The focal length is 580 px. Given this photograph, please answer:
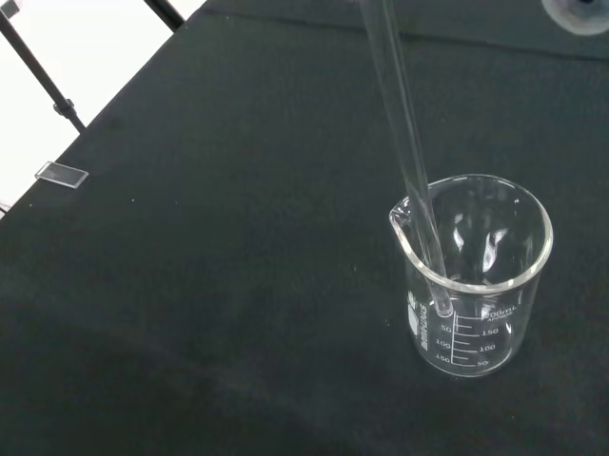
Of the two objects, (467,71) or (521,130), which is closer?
(521,130)

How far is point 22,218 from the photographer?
47.1 cm

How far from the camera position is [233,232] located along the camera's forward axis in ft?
1.395

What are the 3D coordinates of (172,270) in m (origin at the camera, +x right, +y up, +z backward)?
(-0.095, -0.029, -0.412)

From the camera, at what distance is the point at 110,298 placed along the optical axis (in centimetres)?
40.6

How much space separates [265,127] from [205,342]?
7.94 inches

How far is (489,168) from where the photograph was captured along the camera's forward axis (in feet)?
1.390

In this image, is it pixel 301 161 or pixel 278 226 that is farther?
pixel 301 161

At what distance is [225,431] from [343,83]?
31.3 centimetres

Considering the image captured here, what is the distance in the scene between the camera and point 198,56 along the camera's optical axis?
22.61 inches

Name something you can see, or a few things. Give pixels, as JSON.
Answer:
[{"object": "long thin glass rod", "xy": [406, 161]}]

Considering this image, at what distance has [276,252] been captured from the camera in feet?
1.337

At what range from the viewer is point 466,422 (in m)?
0.315

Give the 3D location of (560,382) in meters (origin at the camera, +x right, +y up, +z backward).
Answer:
(0.139, -0.084, -0.321)

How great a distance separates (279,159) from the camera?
1.527 ft

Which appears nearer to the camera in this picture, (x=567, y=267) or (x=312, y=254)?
(x=567, y=267)

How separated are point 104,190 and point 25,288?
99 mm

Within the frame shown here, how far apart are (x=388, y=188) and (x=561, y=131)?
13.6cm
